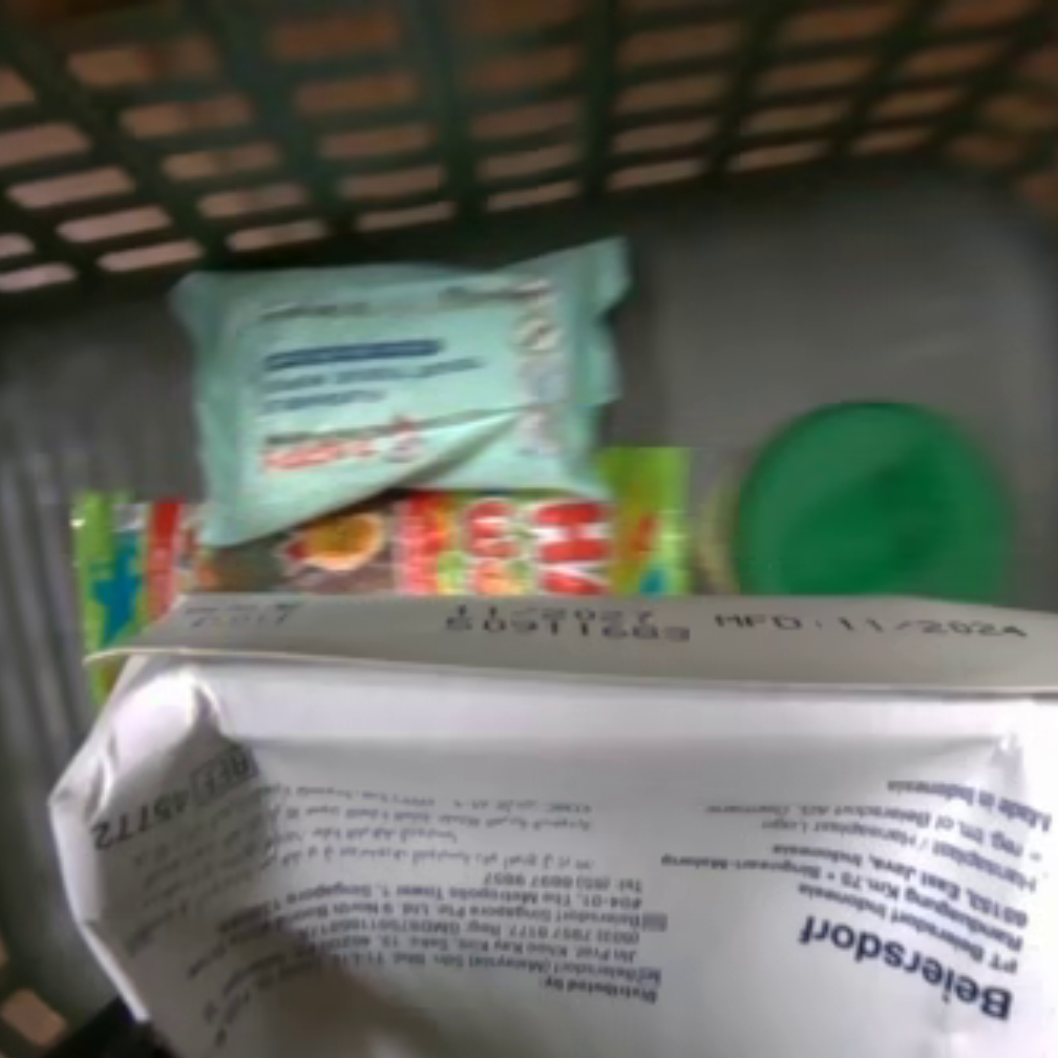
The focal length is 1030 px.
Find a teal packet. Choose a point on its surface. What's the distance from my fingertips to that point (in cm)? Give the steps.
Where the fingertips would meet: pixel (631, 930), depth ~ 9.5 cm
Teal packet: pixel (398, 376), depth ~ 27.9 cm
Ahead = object depth - fingertip depth = 27.9 - 9.5 = 18.4 cm
Right of the fingertips ~ -6.5 cm
Down from the fingertips ~ -8.6 cm
Distance = sqrt(ahead**2 + right**2 + down**2) = sqrt(18.4**2 + (-6.5)**2 + (-8.6)**2) = 21.3 cm
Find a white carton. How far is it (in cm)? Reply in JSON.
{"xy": [697, 864], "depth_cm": 7.3}
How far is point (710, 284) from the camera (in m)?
0.32
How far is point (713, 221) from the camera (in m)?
0.31
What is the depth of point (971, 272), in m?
0.32
